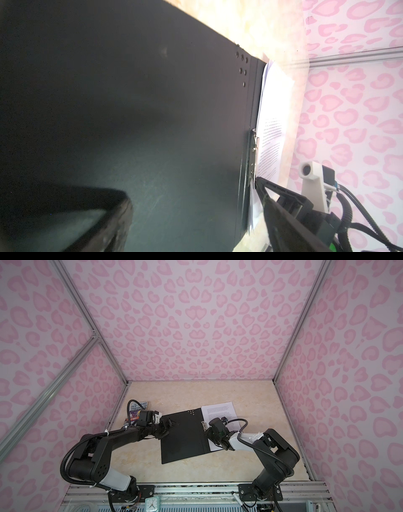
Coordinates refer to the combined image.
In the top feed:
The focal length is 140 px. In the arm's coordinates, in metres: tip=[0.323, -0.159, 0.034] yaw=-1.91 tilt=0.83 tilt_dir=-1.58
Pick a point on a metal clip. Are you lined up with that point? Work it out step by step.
Metal clip: at (253, 153)
Going straight down, the gripper lands at: (164, 183)
Offset right in the image ≈ 0.178 m
Offset up in the image ≈ -0.027 m (as if seen from straight overhead; perspective puts the point's pixel above the landing spot)
Image right, in the arm's axes = (cos(yaw), sin(yaw)) = (cos(-1.91), sin(-1.91)) = (-0.333, -0.943)
Image up, in the arm's axes = (-sin(yaw), cos(yaw)) = (0.943, -0.333)
Move = offset right · image right + offset up · image up = 0.178 · (-0.333, -0.943) + (-0.027) · (0.943, -0.333) = (-0.085, -0.159) m
New position = tip + move = (0.323, -0.159) + (-0.085, -0.159) = (0.238, -0.318) m
Distance to move = √((-0.085)² + (-0.159)²) = 0.180 m
Lined up (within 0.02 m)? 0.180 ≥ 0.02, so no
